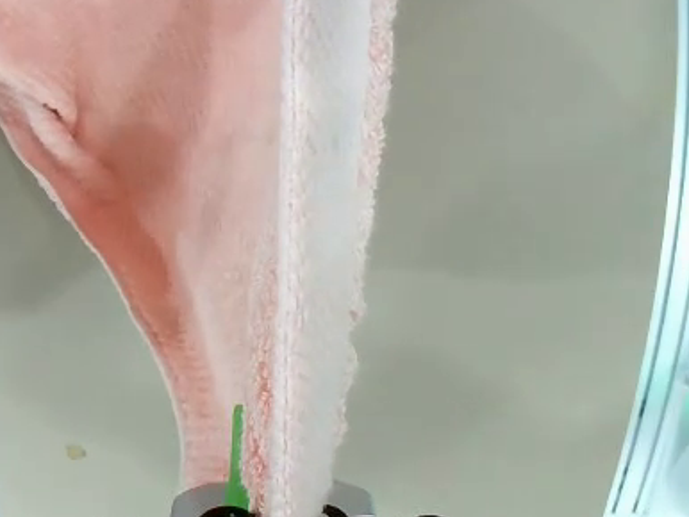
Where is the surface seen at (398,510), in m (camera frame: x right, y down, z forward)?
(0.052, 0.225, 0.548)

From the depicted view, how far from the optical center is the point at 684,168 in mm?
618

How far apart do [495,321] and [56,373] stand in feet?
1.242

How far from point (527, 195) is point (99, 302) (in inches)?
14.00

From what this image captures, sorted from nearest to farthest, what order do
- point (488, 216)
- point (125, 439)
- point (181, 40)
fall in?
point (181, 40) < point (488, 216) < point (125, 439)

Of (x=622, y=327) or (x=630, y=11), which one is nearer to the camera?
(x=630, y=11)

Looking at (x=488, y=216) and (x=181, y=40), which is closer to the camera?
(x=181, y=40)

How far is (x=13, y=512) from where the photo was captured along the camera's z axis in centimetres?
56.2

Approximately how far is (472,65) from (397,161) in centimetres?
9.3

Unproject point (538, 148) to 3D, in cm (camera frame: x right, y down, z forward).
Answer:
(14.9, -8.4, 47.7)

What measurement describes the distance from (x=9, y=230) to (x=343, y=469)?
354mm

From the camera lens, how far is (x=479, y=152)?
0.479 meters

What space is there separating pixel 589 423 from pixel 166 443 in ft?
1.219

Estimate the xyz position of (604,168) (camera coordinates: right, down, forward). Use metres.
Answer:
(0.205, -0.071, 0.479)

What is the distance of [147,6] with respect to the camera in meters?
0.432

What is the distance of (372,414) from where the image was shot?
527mm

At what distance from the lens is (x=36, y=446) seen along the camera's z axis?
0.543m

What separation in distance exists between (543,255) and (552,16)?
185 millimetres

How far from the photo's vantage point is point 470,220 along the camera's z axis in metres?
0.491

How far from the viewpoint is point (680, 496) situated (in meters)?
0.666

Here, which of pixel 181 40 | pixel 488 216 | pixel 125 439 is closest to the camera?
pixel 181 40

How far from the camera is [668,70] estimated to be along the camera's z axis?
46.0 cm
